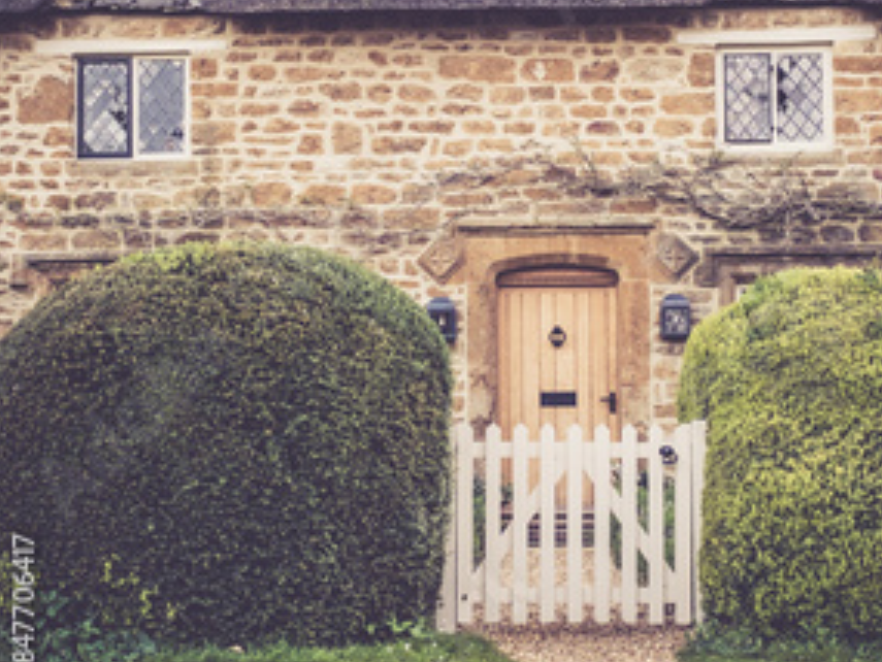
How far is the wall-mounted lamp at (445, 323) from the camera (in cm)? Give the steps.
Edges: (428, 301), (455, 343)
True size ~ 37.5 cm
Size in pixels = sqrt((455 - 428)**2 + (343 - 301)**2) = 50 px
Focal length ~ 1580 px
Distance from the camera = focal length * true size / size in pixels = 1580 * 37.5 / 50 = 1185.0 cm
